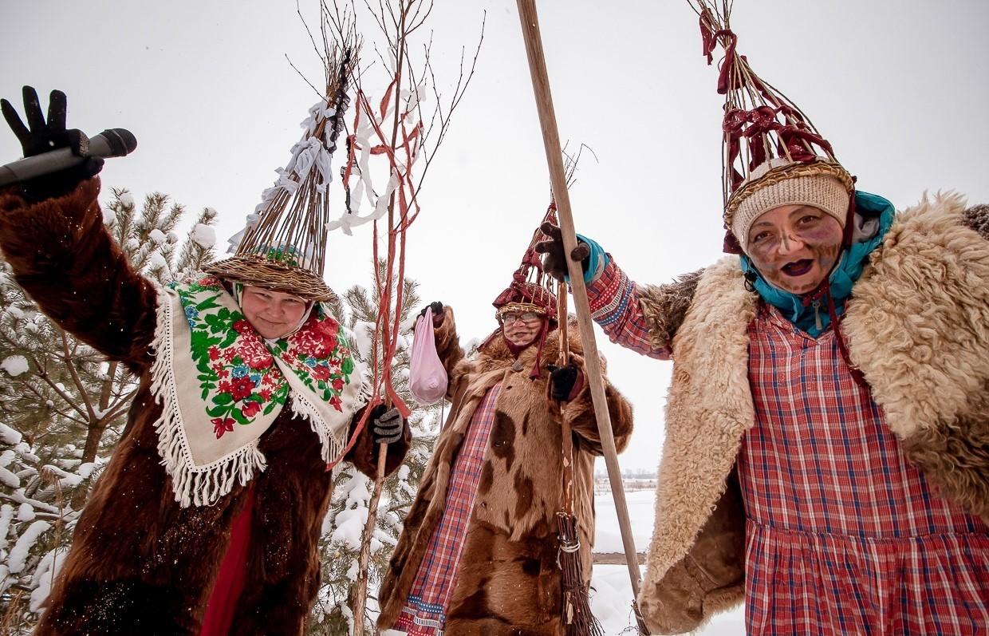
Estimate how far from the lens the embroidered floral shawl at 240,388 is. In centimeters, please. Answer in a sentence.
The distance between the lens and the embroidered floral shawl at 240,388 is 114.0 centimeters.
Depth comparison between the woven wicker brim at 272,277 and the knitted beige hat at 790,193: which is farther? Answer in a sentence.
Of the woven wicker brim at 272,277 and the knitted beige hat at 790,193, the one sitting further away is the woven wicker brim.
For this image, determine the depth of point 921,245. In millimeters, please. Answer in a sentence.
Measured from the camera, point 921,245 is 825 millimeters away.
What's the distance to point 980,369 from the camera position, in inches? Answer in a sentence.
Point 980,369 is at a depth of 29.4 inches.
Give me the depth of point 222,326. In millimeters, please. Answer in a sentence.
Point 222,326 has a depth from the camera of 1172 millimeters.
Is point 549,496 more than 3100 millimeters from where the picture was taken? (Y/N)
N.
